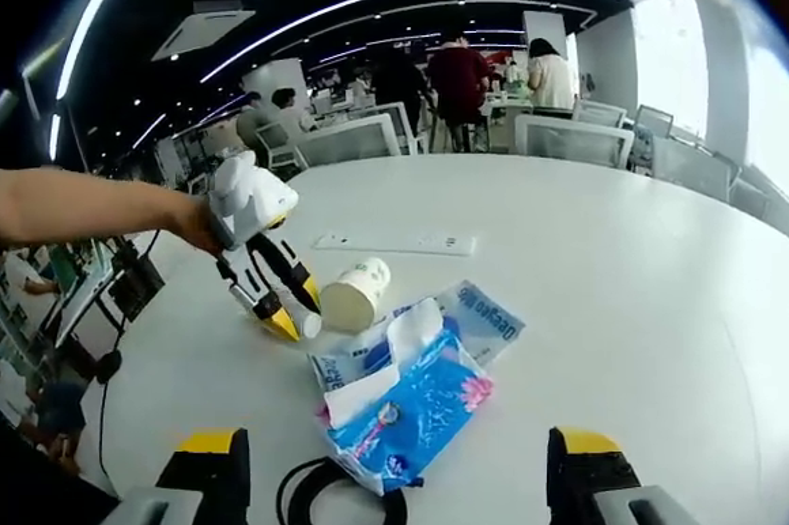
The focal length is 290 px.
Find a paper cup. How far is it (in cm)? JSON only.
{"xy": [350, 299], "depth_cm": 33.8}
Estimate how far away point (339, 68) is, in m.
2.943
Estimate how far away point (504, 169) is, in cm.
72.2
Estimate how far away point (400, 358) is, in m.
0.222
